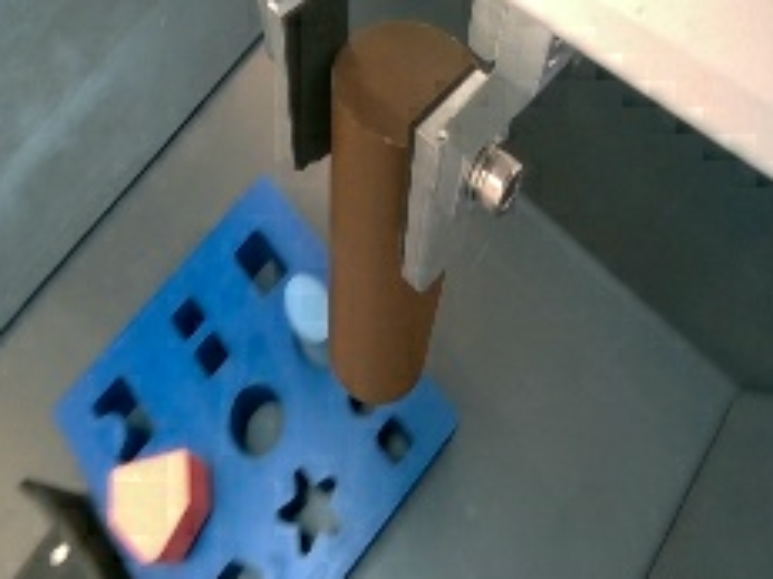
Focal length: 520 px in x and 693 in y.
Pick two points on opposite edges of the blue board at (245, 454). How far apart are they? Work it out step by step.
Physical size ≈ 23.1 cm
Opposite edges: (118, 340), (357, 554)
Apparent size = √((357 − 118)² + (554 − 340)²) = 321 px
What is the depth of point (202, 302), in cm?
43.1
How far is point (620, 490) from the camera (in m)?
0.41
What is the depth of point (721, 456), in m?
0.39
